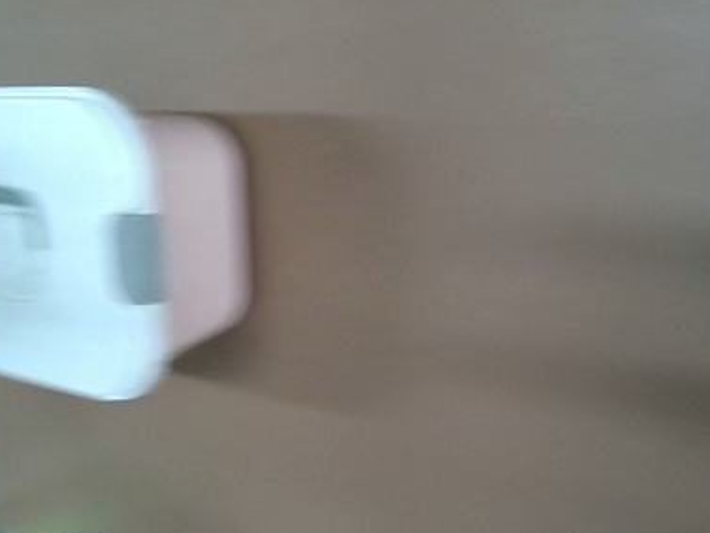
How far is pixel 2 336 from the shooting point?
2.020 feet

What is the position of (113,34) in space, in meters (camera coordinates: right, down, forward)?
(-0.228, -0.219, 0.703)

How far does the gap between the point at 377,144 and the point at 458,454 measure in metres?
0.260

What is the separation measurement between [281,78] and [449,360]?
271 millimetres

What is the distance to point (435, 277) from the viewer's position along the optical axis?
57.4 cm

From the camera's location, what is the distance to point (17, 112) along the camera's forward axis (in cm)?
54.2

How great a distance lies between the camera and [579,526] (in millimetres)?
549

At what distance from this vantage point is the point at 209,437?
73.6 cm

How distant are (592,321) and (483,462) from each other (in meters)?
0.151

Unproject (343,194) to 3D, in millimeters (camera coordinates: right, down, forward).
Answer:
(-9, -58, 603)

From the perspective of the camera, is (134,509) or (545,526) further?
(134,509)

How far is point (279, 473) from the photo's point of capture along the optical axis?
2.284 feet

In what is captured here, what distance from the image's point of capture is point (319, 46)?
0.591 meters

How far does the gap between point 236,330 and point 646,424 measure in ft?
1.216

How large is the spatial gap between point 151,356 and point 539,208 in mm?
306

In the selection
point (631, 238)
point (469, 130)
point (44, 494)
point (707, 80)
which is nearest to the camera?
point (707, 80)

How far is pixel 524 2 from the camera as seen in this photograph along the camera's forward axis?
19.77 inches

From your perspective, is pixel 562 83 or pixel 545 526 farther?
pixel 545 526

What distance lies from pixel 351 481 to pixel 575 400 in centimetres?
22.7

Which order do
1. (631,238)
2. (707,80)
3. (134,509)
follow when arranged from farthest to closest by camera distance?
(134,509), (631,238), (707,80)

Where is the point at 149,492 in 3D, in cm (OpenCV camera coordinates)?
(-22.6, 25.0, 80.0)

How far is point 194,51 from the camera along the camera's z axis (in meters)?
0.656
